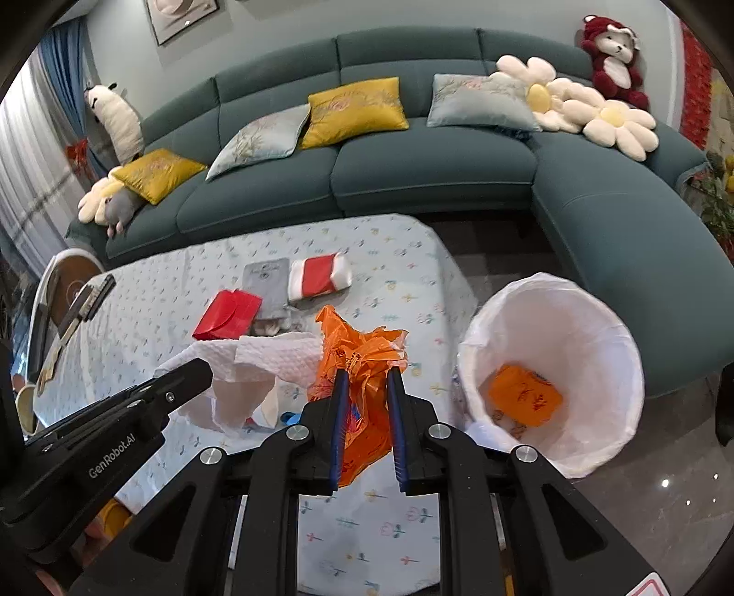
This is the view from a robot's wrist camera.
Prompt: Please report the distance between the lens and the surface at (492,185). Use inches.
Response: That's 31.7 inches.

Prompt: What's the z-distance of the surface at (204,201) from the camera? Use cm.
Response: 94.4 centimeters from the camera.

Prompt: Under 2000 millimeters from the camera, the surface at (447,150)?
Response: yes

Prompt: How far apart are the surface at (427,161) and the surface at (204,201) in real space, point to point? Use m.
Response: Somewhere around 0.857 meters.

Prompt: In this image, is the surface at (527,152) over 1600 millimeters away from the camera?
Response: no

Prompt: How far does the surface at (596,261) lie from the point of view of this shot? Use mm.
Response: The camera is 477 millimeters from the surface at (596,261).

